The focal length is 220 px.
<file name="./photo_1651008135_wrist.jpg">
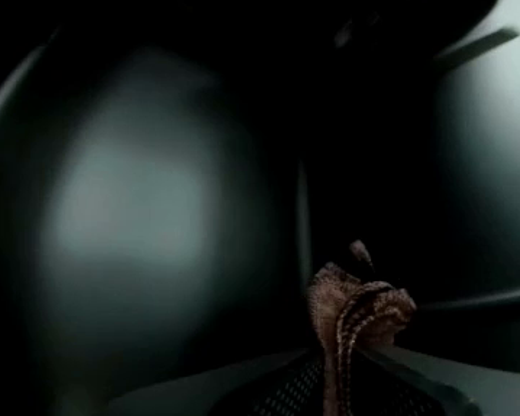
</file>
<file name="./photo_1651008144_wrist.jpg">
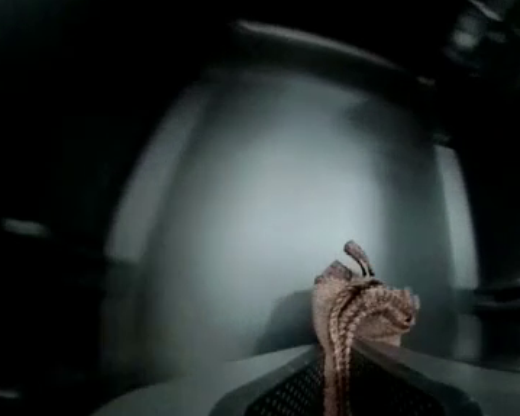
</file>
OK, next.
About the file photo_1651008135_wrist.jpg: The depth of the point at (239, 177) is 22.1 cm.
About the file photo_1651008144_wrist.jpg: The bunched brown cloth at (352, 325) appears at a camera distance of 9.0 cm.
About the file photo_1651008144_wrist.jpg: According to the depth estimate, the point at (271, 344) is 13.6 cm from the camera.
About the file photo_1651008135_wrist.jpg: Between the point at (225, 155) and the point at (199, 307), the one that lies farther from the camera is the point at (225, 155).
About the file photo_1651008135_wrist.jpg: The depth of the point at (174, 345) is 15.0 cm.
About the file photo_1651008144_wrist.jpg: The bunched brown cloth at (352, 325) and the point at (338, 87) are 24.7 cm apart.
